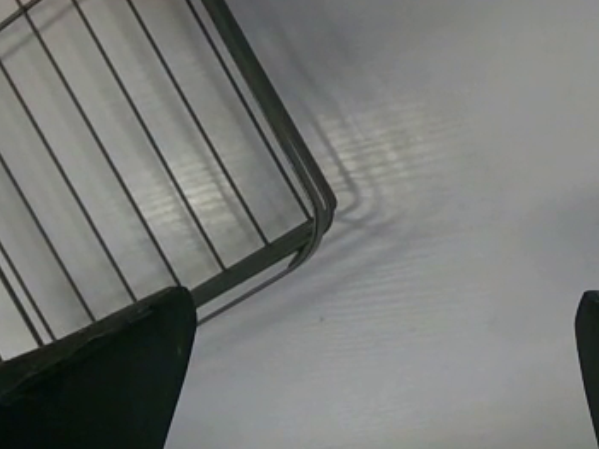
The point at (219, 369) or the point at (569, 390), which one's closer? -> point at (569, 390)
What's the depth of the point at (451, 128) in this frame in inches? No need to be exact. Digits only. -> 14
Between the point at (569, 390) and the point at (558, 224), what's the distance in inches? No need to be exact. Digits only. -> 4
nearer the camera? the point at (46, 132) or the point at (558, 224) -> point at (558, 224)
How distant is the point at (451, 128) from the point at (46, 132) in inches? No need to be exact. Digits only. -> 10
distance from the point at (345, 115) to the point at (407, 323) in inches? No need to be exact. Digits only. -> 5
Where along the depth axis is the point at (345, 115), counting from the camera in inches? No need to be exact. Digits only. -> 15
